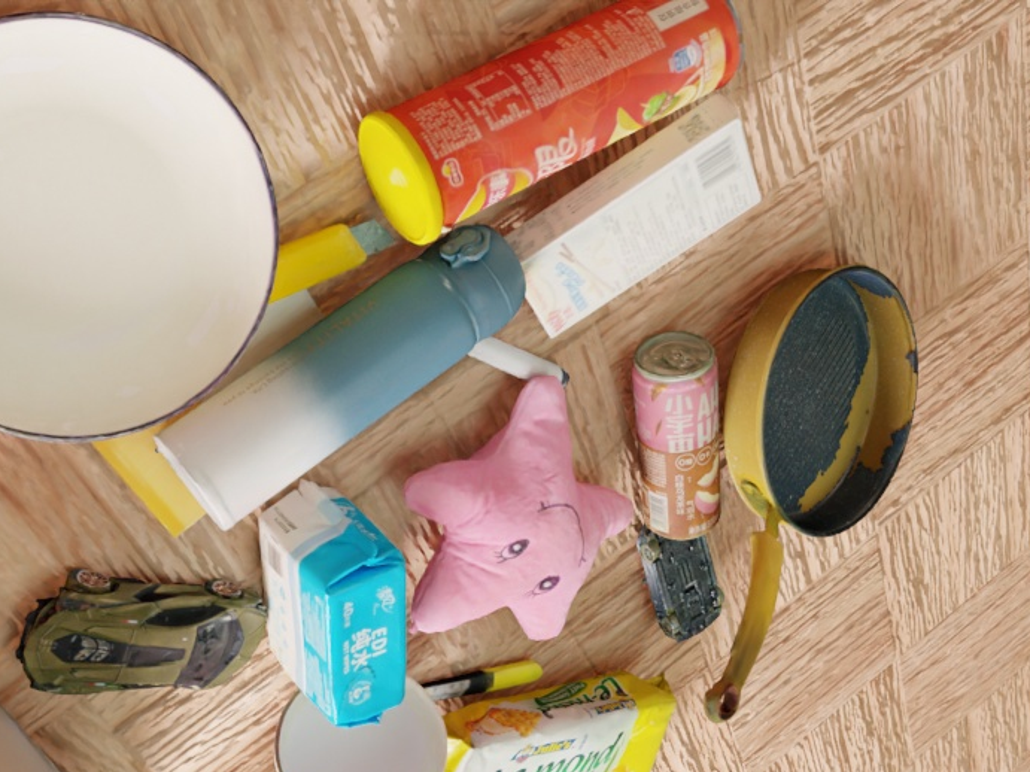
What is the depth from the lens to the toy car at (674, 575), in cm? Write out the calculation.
Edges: (642, 524), (676, 641)
Real size across the line of sight ≈ 9.4 cm
Size in the image = √((676 - 642)² + (641 - 524)²) = 122 px
Focal length ≈ 1370 px
Distance = focal length × real size / size in the image = 1370 × 9.4 / 122 = 105.6 cm
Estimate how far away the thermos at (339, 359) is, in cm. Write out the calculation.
Edges: (189, 491), (523, 272)
Real size across the line of sight ≈ 21.9 cm
Size in the image = √((523 - 189)² + (491 - 272)²) = 399 px
Distance = focal length × real size / size in the image = 1370 × 21.9 / 399 = 75.2 cm
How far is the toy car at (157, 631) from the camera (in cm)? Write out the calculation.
Edges: (25, 618), (264, 637)
Real size across the line of sight ≈ 14.0 cm
Size in the image = √((264 - 25)² + (637 - 618)²) = 240 px
Distance = focal length × real size / size in the image = 1370 × 14.0 / 240 = 79.9 cm
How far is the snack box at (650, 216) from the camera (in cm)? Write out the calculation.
Edges: (526, 293), (748, 145)
Real size across the line of sight ≈ 15.9 cm
Size in the image = √((748 - 526)² + (293 - 145)²) = 267 px
Distance = focal length × real size / size in the image = 1370 × 15.9 / 267 = 81.6 cm
